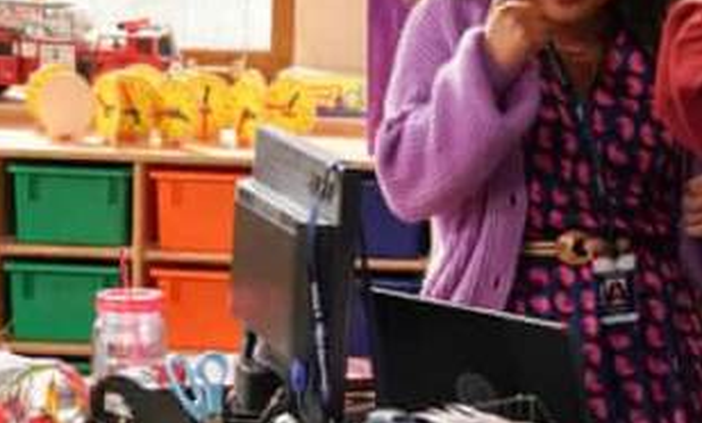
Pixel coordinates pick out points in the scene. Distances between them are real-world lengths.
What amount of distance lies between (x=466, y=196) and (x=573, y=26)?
26 cm

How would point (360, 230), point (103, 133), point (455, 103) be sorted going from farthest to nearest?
point (103, 133) → point (455, 103) → point (360, 230)

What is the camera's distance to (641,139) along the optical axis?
99.6 inches

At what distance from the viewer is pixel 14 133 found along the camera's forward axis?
13.2ft

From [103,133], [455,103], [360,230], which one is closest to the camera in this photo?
[360,230]

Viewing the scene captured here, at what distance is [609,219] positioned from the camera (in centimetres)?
252

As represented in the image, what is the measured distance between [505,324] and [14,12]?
2276 millimetres

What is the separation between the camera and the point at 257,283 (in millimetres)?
2215

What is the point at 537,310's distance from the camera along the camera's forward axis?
251cm

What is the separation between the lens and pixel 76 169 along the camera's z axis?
381 centimetres

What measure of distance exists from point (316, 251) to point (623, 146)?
635mm

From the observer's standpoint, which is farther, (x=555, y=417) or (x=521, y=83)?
(x=521, y=83)

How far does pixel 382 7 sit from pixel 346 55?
0.62 m

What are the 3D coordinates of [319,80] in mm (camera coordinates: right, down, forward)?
(-58, -240, 3940)

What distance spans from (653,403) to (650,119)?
0.34 metres

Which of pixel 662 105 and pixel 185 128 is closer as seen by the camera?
pixel 662 105

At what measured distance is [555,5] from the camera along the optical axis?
8.37 feet

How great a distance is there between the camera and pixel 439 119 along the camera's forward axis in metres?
2.47

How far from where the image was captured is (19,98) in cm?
419

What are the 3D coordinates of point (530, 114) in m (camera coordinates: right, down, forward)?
(0.21, -0.11, 2.46)

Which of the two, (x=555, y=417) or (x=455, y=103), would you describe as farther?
(x=455, y=103)

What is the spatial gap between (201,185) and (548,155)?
4.35ft

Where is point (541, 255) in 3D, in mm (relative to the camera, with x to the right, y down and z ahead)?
(225, 52, 2518)
